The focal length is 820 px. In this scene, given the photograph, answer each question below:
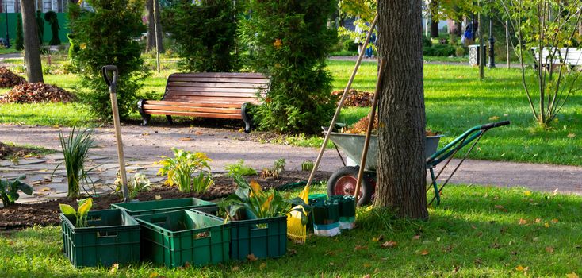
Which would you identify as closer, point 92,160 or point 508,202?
point 508,202

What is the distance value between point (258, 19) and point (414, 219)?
22.1 feet

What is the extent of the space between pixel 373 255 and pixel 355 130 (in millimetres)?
1896

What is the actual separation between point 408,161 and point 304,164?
283 cm

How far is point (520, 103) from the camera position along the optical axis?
15.1 metres

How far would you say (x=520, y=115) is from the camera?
13320 millimetres

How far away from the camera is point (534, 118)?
12836 mm

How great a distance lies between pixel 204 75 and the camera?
572 inches

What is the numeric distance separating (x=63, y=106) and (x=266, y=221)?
12264 millimetres

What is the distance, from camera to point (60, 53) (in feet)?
117

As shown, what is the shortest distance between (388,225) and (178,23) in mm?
9995

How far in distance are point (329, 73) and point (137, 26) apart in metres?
3.95

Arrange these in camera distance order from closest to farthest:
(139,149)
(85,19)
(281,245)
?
(281,245) < (139,149) < (85,19)

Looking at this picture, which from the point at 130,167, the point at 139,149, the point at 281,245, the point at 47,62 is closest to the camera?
the point at 281,245

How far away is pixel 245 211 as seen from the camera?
5840 millimetres

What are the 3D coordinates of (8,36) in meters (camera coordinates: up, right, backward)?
(6.51, -18.06, -52.22)

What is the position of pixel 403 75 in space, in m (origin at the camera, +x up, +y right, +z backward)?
(0.48, 0.87, -6.28)

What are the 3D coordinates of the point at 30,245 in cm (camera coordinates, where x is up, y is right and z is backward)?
(-77, -189, -592)

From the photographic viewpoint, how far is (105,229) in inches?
212

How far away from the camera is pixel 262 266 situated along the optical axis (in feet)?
17.6

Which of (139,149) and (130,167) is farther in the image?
(139,149)

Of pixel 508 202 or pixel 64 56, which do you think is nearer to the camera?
pixel 508 202

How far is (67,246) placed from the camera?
18.4ft
